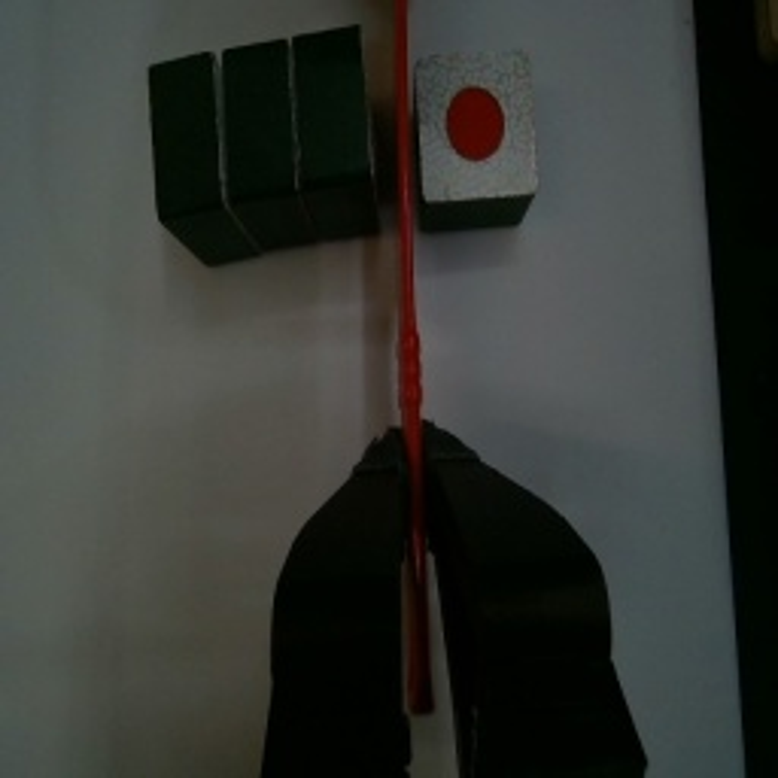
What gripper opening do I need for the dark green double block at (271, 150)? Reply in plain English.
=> I'd estimate 2.4 in.
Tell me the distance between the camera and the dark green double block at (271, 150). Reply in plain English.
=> 5.2 in from the camera.
